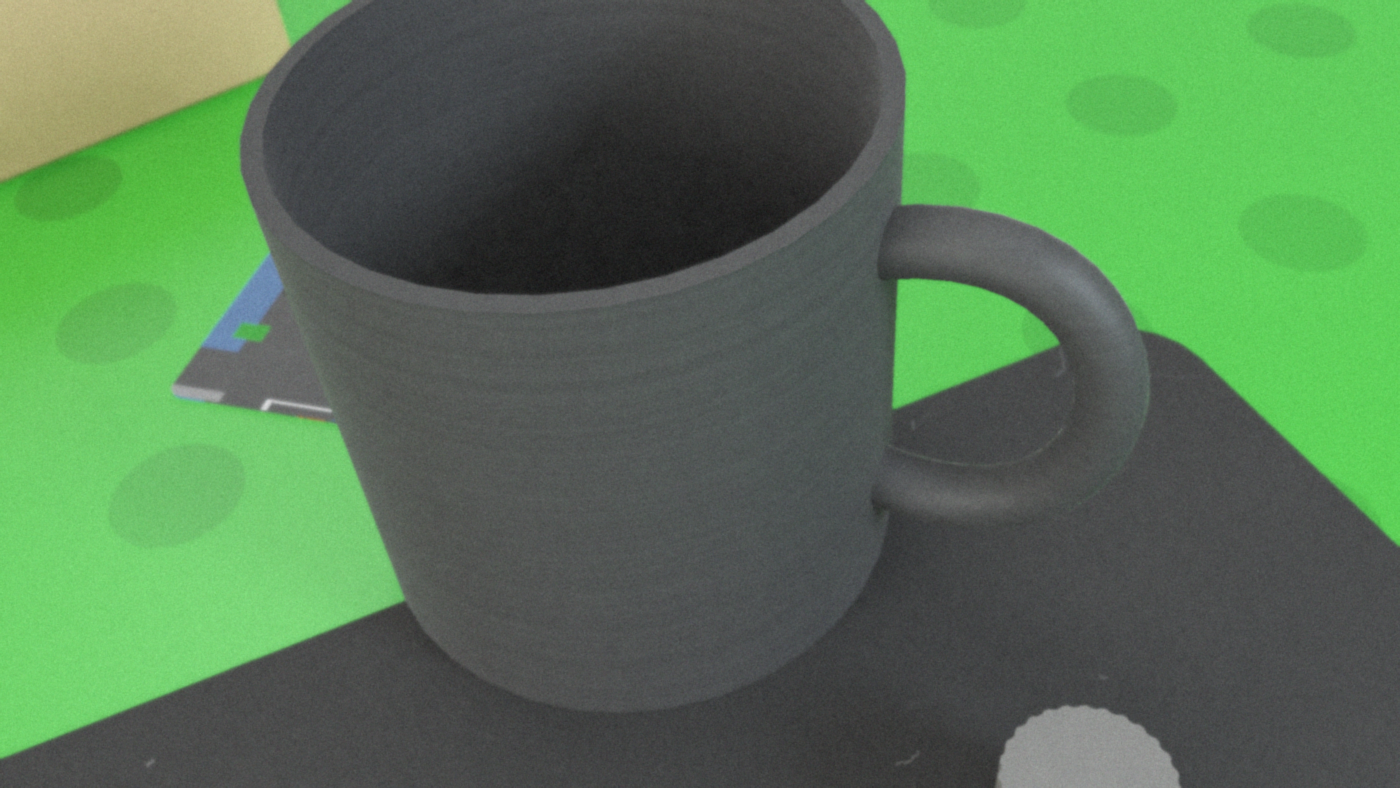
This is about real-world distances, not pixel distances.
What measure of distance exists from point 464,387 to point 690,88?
8.7cm

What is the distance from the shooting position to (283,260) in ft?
0.555

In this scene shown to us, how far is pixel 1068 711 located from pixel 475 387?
0.090 metres

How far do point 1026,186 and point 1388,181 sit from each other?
0.249ft

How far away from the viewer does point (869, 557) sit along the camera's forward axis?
225 mm

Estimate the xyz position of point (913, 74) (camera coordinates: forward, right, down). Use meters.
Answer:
(0.332, 0.052, -0.078)

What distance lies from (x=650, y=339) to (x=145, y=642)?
124mm

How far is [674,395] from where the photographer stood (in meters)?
0.165

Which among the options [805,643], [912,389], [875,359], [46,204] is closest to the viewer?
[875,359]

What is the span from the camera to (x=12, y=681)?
227mm

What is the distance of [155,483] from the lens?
0.256 meters

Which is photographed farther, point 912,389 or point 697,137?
point 912,389

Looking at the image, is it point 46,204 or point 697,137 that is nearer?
point 697,137

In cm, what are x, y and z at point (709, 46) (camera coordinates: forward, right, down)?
(22.2, 0.2, -5.7)

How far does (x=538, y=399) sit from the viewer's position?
0.535 feet

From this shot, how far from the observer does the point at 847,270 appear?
0.171 meters

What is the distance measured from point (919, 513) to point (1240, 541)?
0.059 m

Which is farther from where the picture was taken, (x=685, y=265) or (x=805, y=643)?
(x=685, y=265)

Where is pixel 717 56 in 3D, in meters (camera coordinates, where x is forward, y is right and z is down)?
(0.223, 0.003, -0.055)

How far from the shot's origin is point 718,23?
218 mm

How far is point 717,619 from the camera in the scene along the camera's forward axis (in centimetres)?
20.0

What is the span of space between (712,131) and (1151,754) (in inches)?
4.81

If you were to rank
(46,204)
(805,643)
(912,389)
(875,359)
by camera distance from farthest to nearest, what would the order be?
(46,204) > (912,389) > (805,643) > (875,359)
